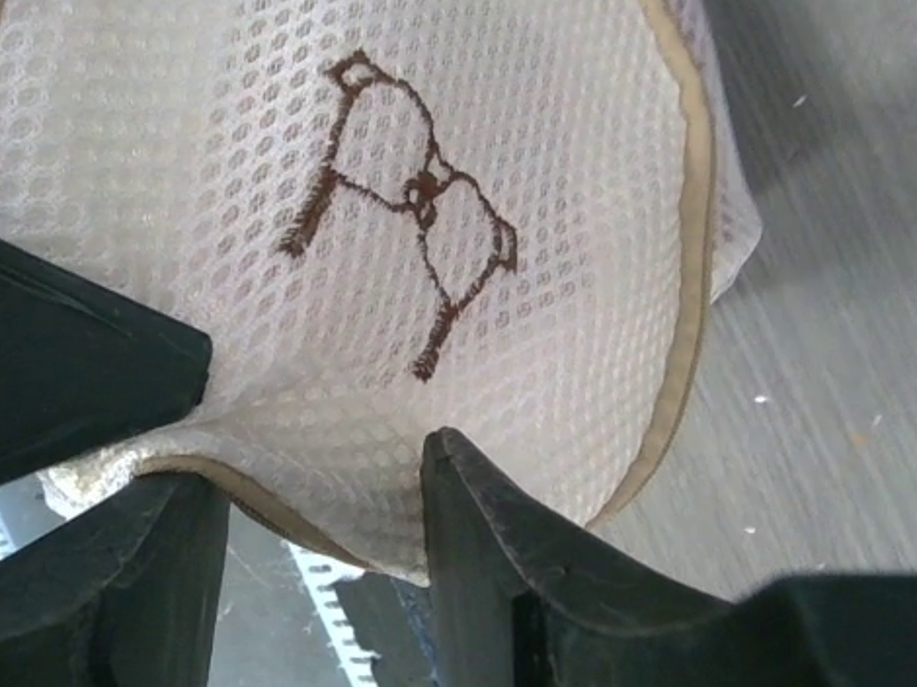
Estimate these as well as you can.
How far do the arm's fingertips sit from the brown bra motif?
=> ~50 mm
